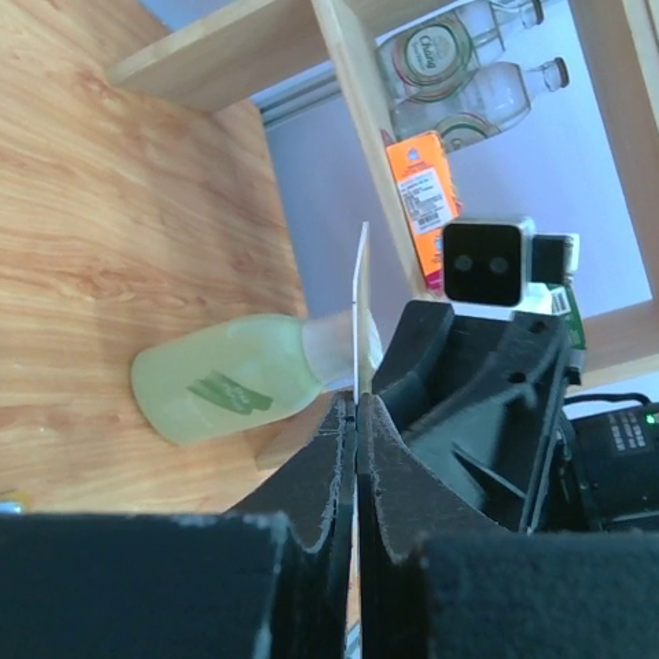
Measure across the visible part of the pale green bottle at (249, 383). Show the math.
Physical size ~ 7.9 cm
Opposite edges: (232, 322), (261, 423)
Size in pixels = sqrt((261 - 232)**2 + (423 - 322)**2) = 105 px
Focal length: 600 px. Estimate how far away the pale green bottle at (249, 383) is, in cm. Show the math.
Depth = focal length * physical size / size in pixels = 600 * 7.9 / 105 = 45.1 cm
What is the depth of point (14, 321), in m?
0.361
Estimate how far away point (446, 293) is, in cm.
30.3
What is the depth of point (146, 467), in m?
0.434
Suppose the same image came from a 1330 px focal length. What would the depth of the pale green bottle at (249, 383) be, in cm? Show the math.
Depth = focal length * physical size / size in pixels = 1330 * 7.9 / 105 = 100.1 cm
